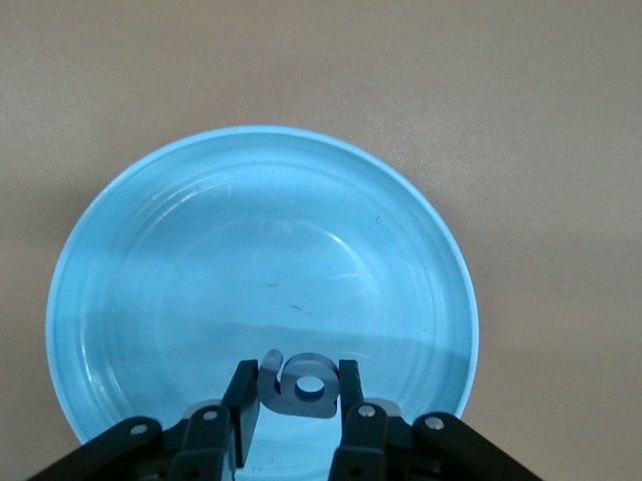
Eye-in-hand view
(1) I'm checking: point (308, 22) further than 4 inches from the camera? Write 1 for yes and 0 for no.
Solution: 1
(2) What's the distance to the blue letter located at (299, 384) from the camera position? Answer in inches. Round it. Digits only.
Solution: 6
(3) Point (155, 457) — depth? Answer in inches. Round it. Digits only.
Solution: 4
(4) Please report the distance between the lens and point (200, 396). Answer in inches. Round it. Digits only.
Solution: 8
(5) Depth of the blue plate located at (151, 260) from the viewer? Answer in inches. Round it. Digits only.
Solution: 7
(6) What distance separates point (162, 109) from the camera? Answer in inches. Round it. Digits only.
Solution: 7
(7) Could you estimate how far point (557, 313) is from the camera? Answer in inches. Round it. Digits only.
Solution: 8
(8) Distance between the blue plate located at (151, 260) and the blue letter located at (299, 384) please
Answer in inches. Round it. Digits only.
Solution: 4
